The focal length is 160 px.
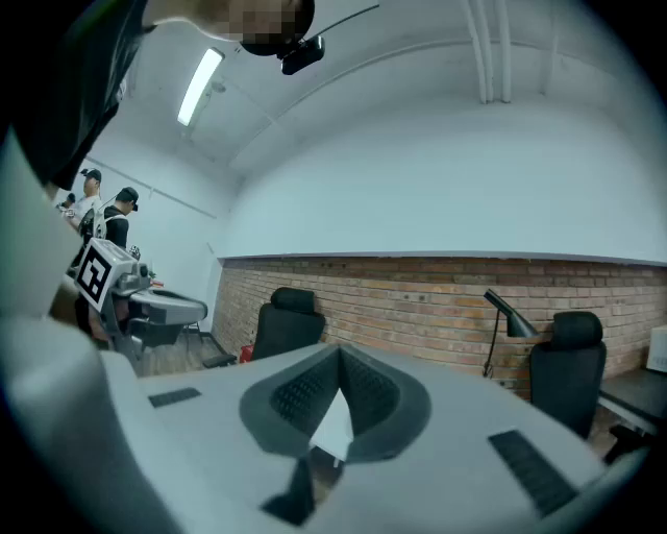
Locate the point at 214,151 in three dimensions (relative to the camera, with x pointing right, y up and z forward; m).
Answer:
(-2.262, 2.085, 2.072)

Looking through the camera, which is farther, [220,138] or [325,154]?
[220,138]

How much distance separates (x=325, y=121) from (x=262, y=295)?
2.28m

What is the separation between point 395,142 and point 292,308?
150.1cm

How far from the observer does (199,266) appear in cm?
220.1

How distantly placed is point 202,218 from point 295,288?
7.917ft

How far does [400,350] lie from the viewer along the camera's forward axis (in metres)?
0.78

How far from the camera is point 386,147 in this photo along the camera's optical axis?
1030 mm

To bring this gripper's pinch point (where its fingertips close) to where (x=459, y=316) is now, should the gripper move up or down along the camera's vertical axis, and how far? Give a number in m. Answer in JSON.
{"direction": "down", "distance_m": 0.212}

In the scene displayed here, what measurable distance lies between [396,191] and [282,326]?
120.2cm

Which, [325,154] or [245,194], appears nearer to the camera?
[325,154]

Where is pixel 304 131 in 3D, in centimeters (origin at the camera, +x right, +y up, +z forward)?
(-45.4, 186.1, 179.0)

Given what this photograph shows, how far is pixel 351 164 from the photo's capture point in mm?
1174

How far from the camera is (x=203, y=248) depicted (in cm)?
226.0

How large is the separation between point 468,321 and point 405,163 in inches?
40.71

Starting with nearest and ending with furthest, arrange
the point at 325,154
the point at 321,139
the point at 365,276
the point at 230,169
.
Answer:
the point at 365,276, the point at 325,154, the point at 321,139, the point at 230,169

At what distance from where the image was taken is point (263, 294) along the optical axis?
1.57 meters

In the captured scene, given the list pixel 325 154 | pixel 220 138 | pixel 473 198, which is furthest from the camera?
pixel 220 138

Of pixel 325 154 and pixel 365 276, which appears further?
pixel 325 154

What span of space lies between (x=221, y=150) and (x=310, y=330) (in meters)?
3.31

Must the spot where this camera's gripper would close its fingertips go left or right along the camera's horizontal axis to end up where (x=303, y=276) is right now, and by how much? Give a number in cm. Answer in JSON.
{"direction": "left", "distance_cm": 27.7}

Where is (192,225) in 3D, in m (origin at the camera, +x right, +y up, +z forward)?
(-2.458, 0.669, 2.070)

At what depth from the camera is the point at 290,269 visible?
1.44 m

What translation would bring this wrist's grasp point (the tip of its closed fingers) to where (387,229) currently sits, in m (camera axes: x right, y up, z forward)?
(0.291, 0.255, 0.759)

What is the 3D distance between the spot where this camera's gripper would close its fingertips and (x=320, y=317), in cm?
103.2

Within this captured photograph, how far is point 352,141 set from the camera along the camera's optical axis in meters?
1.26

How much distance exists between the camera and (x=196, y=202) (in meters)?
2.09
